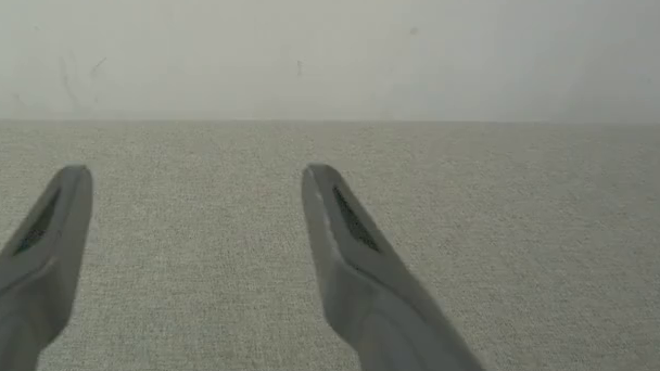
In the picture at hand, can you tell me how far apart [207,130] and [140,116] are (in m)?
0.22

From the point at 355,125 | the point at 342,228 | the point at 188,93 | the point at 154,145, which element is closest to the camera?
the point at 342,228

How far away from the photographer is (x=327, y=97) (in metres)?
0.66

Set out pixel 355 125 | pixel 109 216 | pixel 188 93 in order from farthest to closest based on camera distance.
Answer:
pixel 188 93, pixel 355 125, pixel 109 216

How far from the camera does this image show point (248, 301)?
0.879 feet

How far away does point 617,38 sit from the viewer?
69.8cm

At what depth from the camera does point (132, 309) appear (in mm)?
251

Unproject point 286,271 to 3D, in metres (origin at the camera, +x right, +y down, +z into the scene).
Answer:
(-0.025, 0.046, 0.290)

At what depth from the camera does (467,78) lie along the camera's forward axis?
68.4 cm

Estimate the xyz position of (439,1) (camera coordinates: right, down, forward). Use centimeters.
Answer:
(12.0, -20.7, 61.9)

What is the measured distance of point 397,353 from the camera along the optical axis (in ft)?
0.24

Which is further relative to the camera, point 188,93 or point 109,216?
point 188,93

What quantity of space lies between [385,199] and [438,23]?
1.120ft

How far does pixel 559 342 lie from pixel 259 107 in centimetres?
44.2

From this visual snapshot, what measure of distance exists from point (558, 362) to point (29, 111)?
572 mm

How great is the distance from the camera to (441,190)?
0.39 metres

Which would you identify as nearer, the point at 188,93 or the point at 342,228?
the point at 342,228

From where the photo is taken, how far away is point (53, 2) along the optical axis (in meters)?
0.51

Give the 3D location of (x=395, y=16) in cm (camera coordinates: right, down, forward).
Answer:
(7.2, -19.2, 61.7)

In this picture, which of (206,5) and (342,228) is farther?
(206,5)

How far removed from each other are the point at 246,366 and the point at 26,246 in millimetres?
173

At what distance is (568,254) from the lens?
341mm

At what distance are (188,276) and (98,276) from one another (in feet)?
0.15
